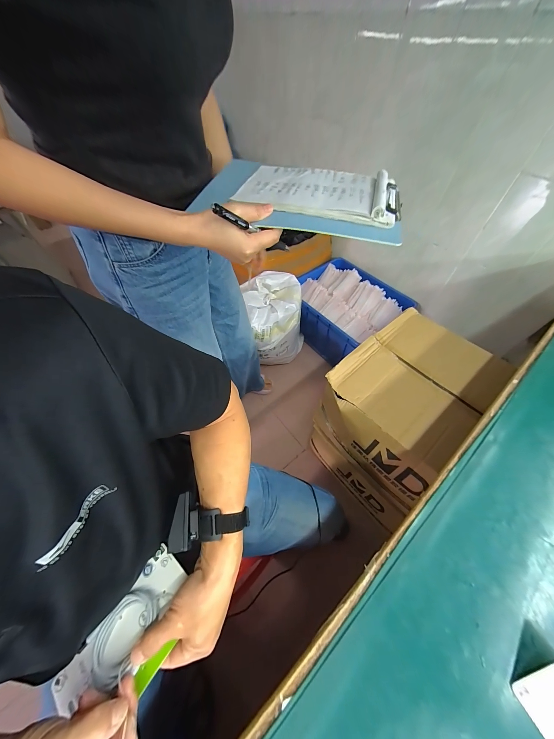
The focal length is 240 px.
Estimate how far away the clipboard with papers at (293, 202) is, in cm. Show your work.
Endpoints: (186, 209), (402, 240)
Actual size ≈ 34.4 cm
Size in pixels = sqrt((402 - 186)^2 + (240 - 209)^2) = 218 px
Distance = focal length * actual size / size in pixels = 240 * 34.4 / 218 = 37.9 cm
